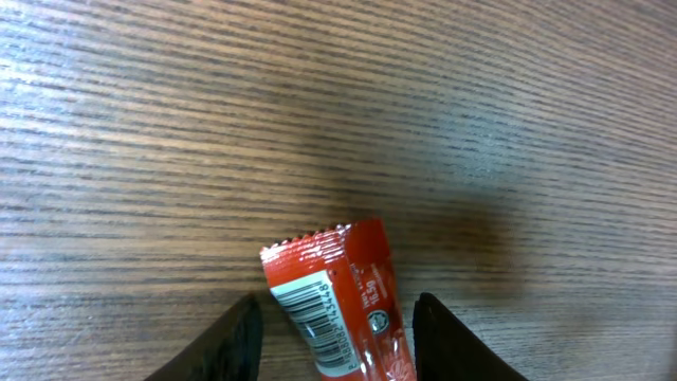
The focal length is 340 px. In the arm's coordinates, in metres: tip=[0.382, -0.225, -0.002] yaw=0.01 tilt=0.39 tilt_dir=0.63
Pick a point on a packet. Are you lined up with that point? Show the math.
Packet: at (328, 268)
Where the gripper would land: (335, 312)
Gap right in the image ~ -0.003 m
Gap up in the image ~ 0.015 m
Image right, in the arm's axes = (cos(yaw), sin(yaw)) = (cos(0.01), sin(0.01)) = (1.000, 0.010)
Image up, in the arm's axes = (-sin(yaw), cos(yaw)) = (-0.010, 1.000)
Move = gap right * image right + gap up * image up = -0.003 * (1.000, 0.010) + 0.015 * (-0.010, 1.000) = (-0.003, 0.015) m
Target = tip + move = (0.382, -0.225) + (-0.003, 0.015) = (0.379, -0.210) m
Length of the move = sqrt((-0.003)**2 + 0.015**2) = 0.015 m
Lined up (within 0.02 m)? 0.015 < 0.02, so yes
